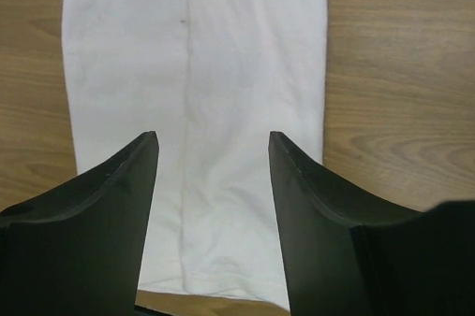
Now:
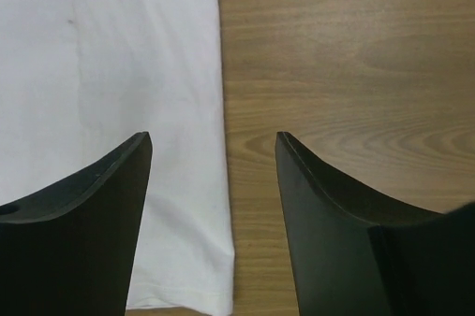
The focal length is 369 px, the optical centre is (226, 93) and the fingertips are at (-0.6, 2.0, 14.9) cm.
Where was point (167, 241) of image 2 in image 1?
[258, 235]
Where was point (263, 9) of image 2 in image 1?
[391, 9]
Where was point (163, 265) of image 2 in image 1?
[253, 258]
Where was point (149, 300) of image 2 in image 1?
[234, 291]
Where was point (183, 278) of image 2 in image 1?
[270, 272]
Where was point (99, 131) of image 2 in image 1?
[203, 125]
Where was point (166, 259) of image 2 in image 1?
[256, 252]
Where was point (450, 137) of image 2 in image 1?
out of view
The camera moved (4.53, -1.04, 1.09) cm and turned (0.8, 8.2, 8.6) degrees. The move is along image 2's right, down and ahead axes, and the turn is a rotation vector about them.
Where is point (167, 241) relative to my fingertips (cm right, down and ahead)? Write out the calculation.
Same point in image 1: (258, 235)
Lens distortion: small
Without the rotation = (258, 235) rotated by (-0.8, -8.2, -8.6) degrees = (227, 238)
Shift in x = 227 - 167 = 60 px
Pixels from centre = 227 - 226 = 1 px
Depth = (focal length · move right - pixels from centre · move ahead) / shift = (369 · 4.53 - 1 · 1.09) / 60 = (1671.57 - 1.09) / 60 = 1670.48 / 60 = 27.8 cm
Right of the camera ≈ -4.5 cm
Down from the camera ≈ 11.3 cm
From the fingertips = (right, down, depth) - fingertips = (-4.5, 11.3, 27.8) - (-0.6, 2.0, 14.9) = (-3.9, 9.3, 12.9) cm
Between the fingers? no
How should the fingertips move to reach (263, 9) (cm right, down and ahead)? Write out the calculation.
Same point in image 1: (391, 9)
Lens distortion: small
Without the rotation = (391, 9) rotated by (-0.8, -8.2, -8.6) degrees = (318, 0)
Shift in x = 318 - 263 = 55 px
Pixels from centre = 318 - 226 = 92 px
Depth = (focal length · move right - pixels from centre · move ahead) / shift = (369 · 4.53 - 92 · 1.09) / 55 = (1671.57 - 100.28) / 55 = 1571.29 / 55 = 28.6 cm
Right of the camera = (x - centre x) · depth / focal length = (263 - 226) · 28.6 / 369 = 2.9 cm
Down from the camera = (y - centre y) · depth / focal length = (9 - 93) · 28.6 / 369 = -6.5 cm
From the fingertips = (right, down, depth) - fingertips = (2.9, -6.5, 28.6) - (-0.6, 2.0, 14.9) = (3.5, -8.5, 13.7) cm
Between the fingers? no
